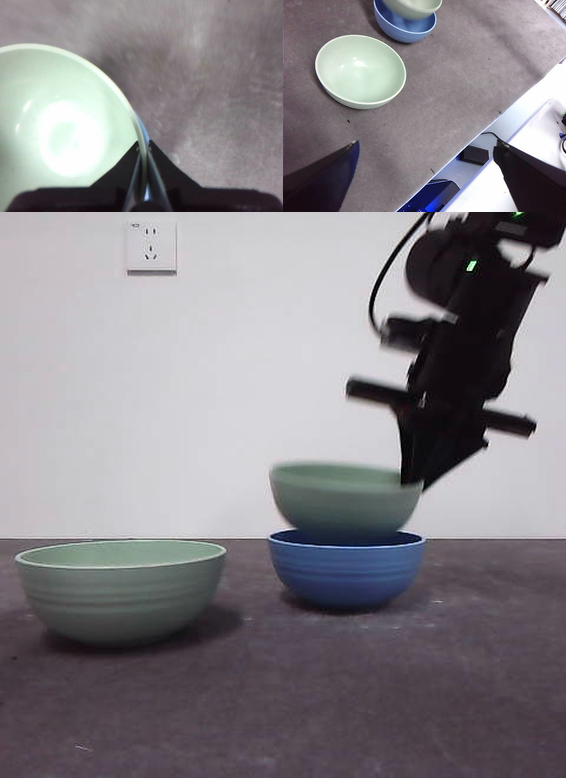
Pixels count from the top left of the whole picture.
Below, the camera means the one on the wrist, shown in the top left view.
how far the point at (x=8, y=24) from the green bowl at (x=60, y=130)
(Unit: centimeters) ~17.7 centimeters
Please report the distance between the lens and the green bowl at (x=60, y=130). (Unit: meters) 0.176 meters.
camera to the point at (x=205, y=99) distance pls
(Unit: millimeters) Looks like 213 millimeters.
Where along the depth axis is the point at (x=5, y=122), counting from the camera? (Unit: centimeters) 16.3 centimeters.
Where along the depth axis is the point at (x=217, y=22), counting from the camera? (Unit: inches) 8.7 inches or so.
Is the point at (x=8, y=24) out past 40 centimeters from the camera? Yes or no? no
